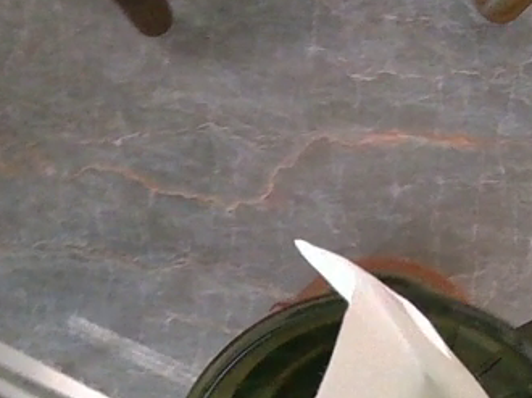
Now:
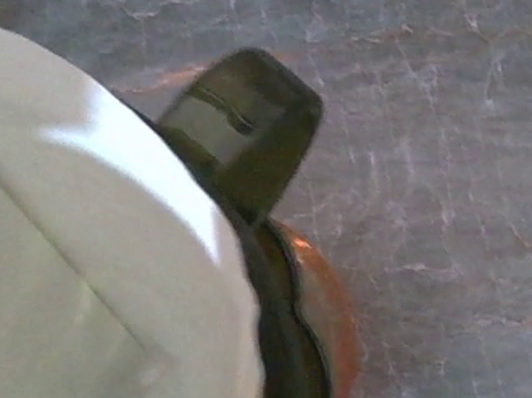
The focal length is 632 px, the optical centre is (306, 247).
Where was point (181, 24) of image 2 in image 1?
[392, 94]
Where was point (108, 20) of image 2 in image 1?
[329, 75]
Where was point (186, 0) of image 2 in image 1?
[400, 74]
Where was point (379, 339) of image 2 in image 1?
hidden
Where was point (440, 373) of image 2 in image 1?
out of view
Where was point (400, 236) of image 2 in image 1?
out of view
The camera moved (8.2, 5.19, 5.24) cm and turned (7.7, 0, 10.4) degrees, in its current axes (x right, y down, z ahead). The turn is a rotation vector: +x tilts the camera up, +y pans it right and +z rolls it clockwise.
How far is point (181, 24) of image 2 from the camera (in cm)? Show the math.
Same point in image 1: (392, 94)
Lens distortion: small
With the camera's turn undone = (392, 94) rotated by (-7.7, 0, -10.4) degrees = (369, 169)
Shift in x = 369 - 181 = 188 px
Pixels from centre = 369 - 306 = 63 px
Depth = (focal length * move right - pixels from centre * move ahead) / shift = (632 * 8.2 - 63 * 5.24) / 188 = (5182.4 - 330.12) / 188 = 4852.28 / 188 = 25.8 cm
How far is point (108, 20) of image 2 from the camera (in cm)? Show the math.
Same point in image 1: (329, 75)
Lens distortion: small
With the camera's turn undone = (329, 75) rotated by (-7.7, 0, -10.4) degrees = (305, 162)
Shift in x = 305 - 108 = 197 px
Pixels from centre = 305 - 306 = -1 px
Depth = (focal length * move right - pixels from centre * move ahead) / shift = (632 * 8.2 - (-1) * 5.24) / 197 = (5182.4 - (-5.24)) / 197 = 5187.64 / 197 = 26.3 cm
